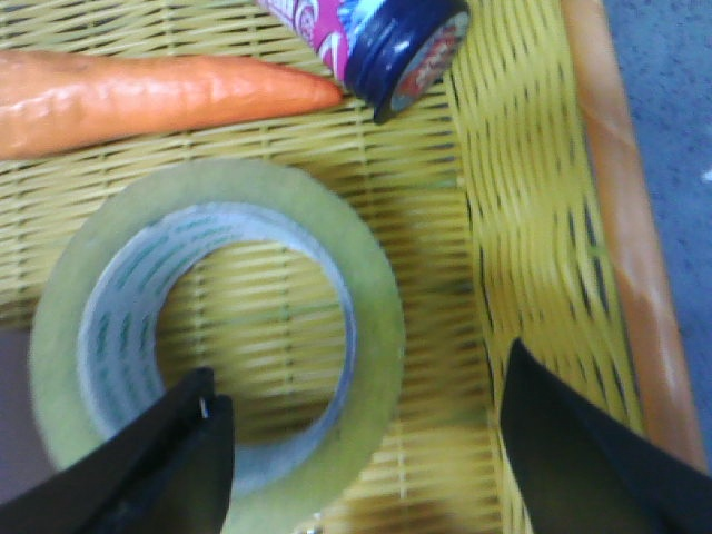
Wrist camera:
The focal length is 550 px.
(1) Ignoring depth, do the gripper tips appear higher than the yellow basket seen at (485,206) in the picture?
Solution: No.
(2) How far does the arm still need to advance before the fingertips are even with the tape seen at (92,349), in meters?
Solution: 0.045m more.
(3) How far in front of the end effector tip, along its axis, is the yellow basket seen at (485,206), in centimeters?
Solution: 9.8cm.
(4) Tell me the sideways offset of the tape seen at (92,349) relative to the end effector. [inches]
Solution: For the tape seen at (92,349): 3.2in left.
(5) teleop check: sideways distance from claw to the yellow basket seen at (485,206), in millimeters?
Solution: I'd say 45mm right.
